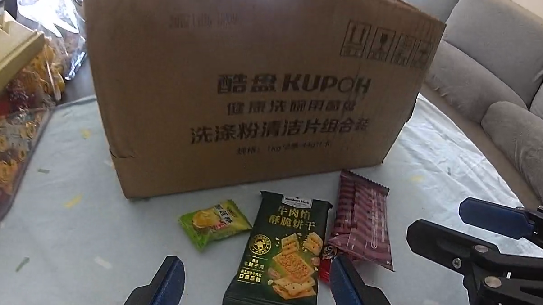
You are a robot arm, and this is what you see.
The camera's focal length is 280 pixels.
Q1. If I nudge the maroon striped packet at [364, 228] away from the small green packet at [215, 225], which way does it travel in the photo, right or left?
A1. right

Q2. The maroon striped packet at [364, 228] would end up on which side, left or right, if the picture were turned through 360°?
A2. right

